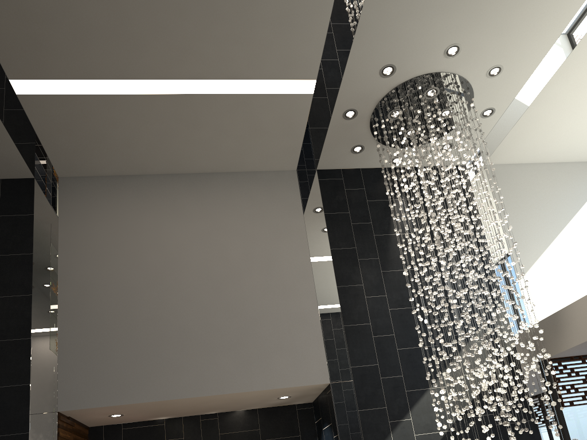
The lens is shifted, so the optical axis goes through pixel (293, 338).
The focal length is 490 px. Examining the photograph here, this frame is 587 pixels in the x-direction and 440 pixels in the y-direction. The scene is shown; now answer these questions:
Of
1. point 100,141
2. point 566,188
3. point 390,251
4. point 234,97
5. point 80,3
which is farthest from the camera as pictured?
point 566,188

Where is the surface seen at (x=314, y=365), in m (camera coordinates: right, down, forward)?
(0.27, 0.33, 6.22)

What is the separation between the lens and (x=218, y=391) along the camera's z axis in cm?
596

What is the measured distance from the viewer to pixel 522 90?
242 inches

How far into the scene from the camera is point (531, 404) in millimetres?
4605

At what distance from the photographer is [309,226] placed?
22.4ft

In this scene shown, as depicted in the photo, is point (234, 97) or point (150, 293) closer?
point (234, 97)

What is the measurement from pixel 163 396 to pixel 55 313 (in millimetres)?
1667

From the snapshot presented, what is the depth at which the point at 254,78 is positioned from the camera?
5431 millimetres

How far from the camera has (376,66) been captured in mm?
5495

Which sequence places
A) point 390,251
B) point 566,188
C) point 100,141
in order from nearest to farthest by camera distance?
point 100,141
point 390,251
point 566,188

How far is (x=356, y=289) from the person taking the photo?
6632 millimetres

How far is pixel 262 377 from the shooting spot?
20.0 feet

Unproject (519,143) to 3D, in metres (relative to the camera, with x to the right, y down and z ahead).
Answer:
(3.29, -2.84, 7.19)

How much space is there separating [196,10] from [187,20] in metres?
0.14

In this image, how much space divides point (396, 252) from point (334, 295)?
3.78ft

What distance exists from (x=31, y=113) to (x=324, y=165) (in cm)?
370

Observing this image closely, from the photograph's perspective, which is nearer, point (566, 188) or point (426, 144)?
point (426, 144)

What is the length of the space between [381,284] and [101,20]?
4.27 meters

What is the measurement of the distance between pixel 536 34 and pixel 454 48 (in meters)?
0.86

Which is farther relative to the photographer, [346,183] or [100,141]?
[346,183]

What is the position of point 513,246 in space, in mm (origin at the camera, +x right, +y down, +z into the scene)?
(2348, -990, 5280)

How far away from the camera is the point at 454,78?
580 centimetres
